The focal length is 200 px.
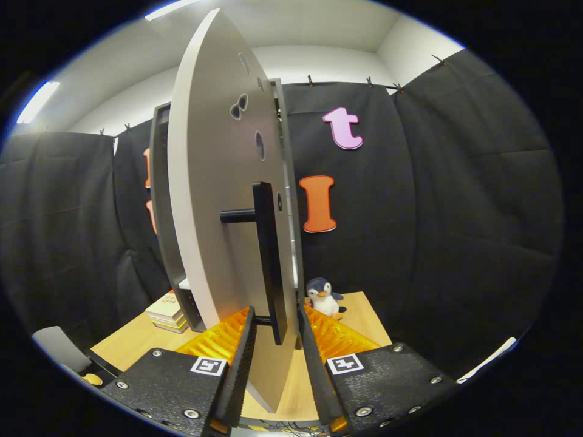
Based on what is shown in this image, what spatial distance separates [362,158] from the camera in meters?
0.82

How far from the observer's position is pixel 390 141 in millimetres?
807

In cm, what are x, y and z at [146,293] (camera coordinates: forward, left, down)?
(92.9, 90.9, 54.2)

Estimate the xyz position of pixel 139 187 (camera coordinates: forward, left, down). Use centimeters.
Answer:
(90.9, 87.8, -22.0)

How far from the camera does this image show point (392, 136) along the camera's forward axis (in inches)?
31.68

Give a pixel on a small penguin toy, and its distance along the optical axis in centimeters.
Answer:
(323, 297), 60.8 centimeters

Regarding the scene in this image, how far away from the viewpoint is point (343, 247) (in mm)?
854

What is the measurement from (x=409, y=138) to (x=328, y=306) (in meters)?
0.95

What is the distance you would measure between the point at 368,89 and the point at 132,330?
1.78 meters

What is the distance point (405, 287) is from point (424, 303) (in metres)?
0.17

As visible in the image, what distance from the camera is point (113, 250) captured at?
33.01 inches

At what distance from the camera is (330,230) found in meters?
0.84

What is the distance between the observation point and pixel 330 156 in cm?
81.5

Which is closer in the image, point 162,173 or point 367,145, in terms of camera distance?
point 162,173

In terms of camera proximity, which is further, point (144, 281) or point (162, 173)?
point (144, 281)

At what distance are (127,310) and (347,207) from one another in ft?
4.82

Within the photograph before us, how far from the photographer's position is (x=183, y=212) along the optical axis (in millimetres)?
101

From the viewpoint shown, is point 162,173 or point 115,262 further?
point 115,262

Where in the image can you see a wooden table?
[363, 331]
